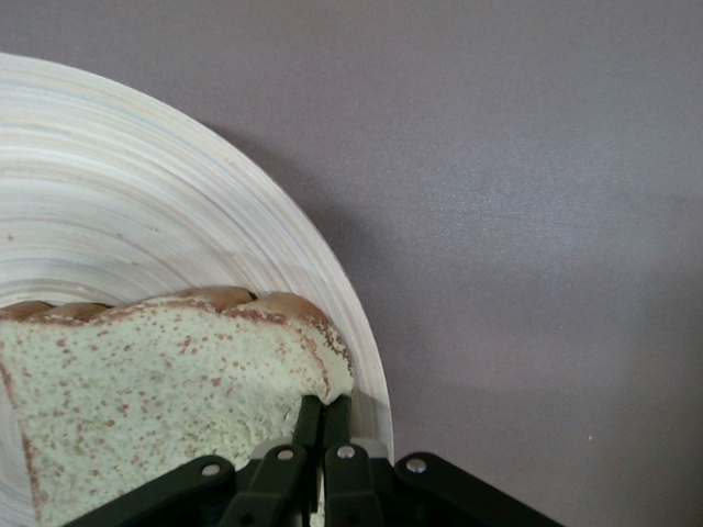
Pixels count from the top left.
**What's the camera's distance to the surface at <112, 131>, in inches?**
around 5.9 inches

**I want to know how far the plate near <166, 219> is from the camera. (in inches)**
around 6.4 inches

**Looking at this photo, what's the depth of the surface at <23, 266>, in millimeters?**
around 173 millimeters

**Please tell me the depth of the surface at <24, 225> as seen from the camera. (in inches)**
around 6.5 inches

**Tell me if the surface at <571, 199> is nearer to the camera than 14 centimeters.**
no

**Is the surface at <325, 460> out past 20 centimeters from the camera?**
no

